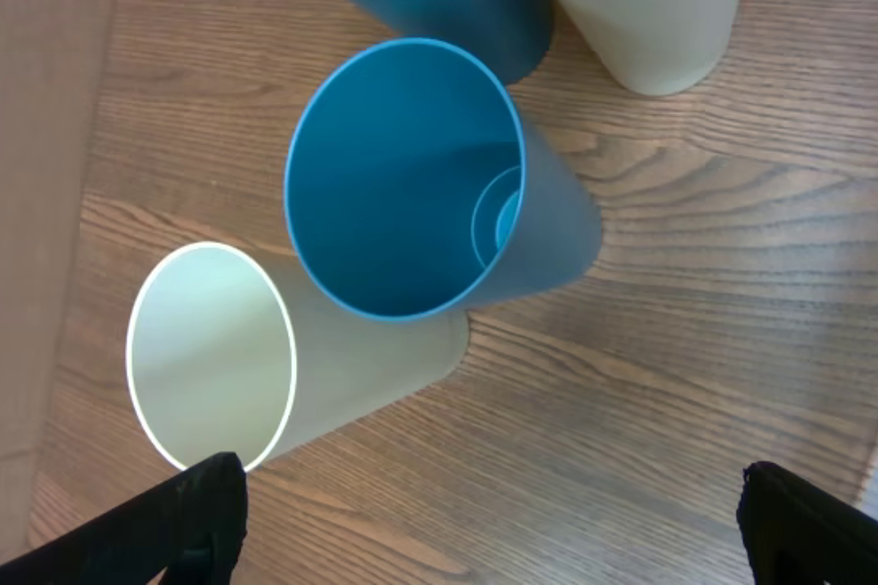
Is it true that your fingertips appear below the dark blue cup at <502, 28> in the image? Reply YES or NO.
YES

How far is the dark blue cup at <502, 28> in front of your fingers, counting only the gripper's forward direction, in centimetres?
about 23.4 centimetres

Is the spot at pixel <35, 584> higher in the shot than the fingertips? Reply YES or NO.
NO

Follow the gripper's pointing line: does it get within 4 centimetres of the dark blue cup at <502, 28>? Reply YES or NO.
NO

